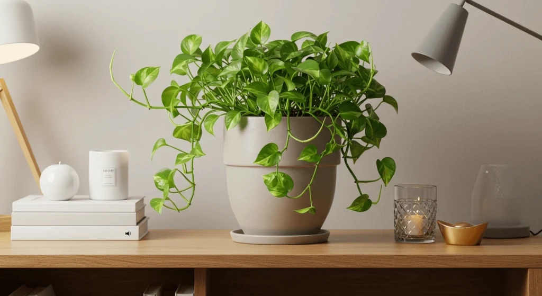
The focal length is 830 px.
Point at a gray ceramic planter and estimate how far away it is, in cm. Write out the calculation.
Location: (256, 191)
Opposite edges: (252, 117), (301, 234)
Size in pixels = √((301 - 252)² + (234 - 117)²) = 127 px
True size ≈ 23.3 cm
Distance = focal length × true size / size in pixels = 830 × 23.3 / 127 = 152.3 cm
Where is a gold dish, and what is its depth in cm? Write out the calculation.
Location: (461, 233)
Opposite edges: (441, 231), (482, 234)
Size in pixels = √((482 - 441)² + (234 - 231)²) = 41 px
True size ≈ 7.9 cm
Distance = focal length × true size / size in pixels = 830 × 7.9 / 41 = 159.9 cm
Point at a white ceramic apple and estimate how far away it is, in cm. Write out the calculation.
Location: (59, 182)
Opposite edges: (39, 183), (78, 181)
Size in pixels = √((78 - 39)² + (183 - 181)²) = 39 px
True size ≈ 7.6 cm
Distance = focal length × true size / size in pixels = 830 × 7.6 / 39 = 161.7 cm
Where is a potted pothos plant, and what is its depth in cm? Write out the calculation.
Location: (272, 123)
Opposite edges: (114, 82), (385, 134)
Size in pixels = √((385 - 114)² + (134 - 82)²) = 276 px
True size ≈ 50.7 cm
Distance = focal length × true size / size in pixels = 830 × 50.7 / 276 = 152.5 cm
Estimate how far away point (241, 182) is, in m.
1.530
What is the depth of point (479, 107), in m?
1.841
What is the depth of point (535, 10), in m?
1.840
